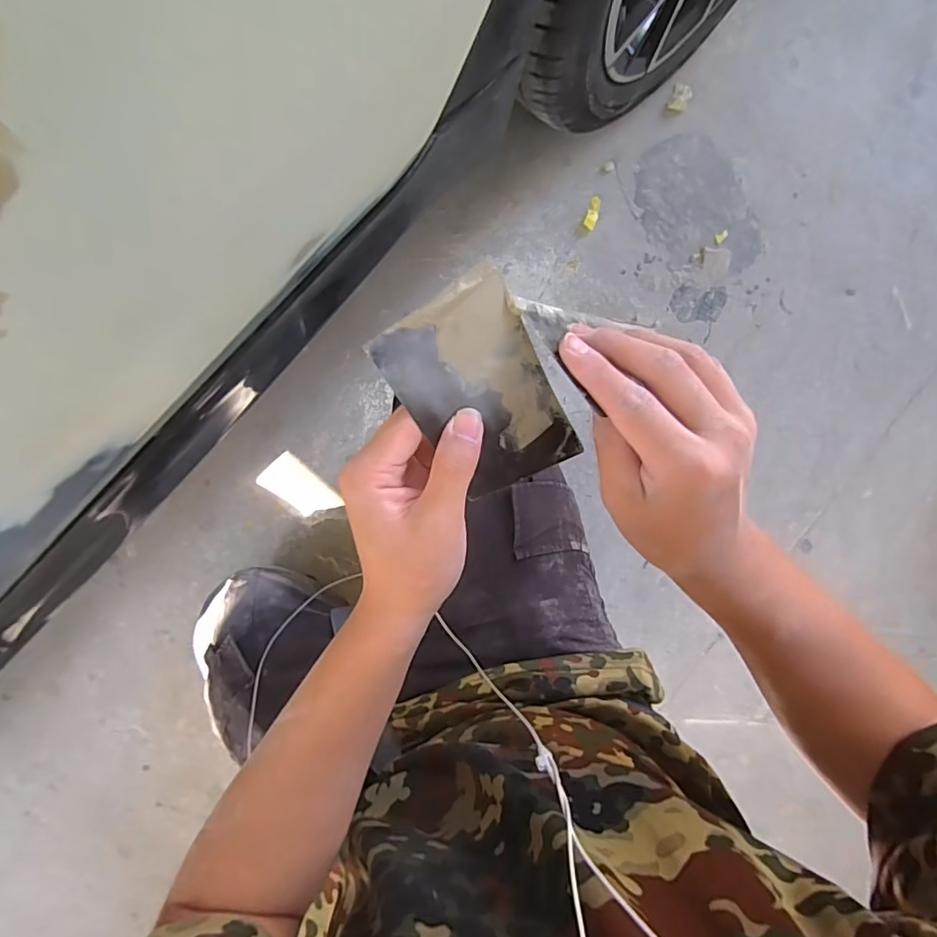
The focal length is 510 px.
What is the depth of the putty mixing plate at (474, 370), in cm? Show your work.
Opposite edges: (429, 303), (516, 483)
True size ≈ 10.6 cm
Apparent size = √((516 − 429)² + (483 − 303)²) = 200 px
Depth = focal length × true size ÷ apparent size = 510 × 10.6 ÷ 200 = 27.0 cm
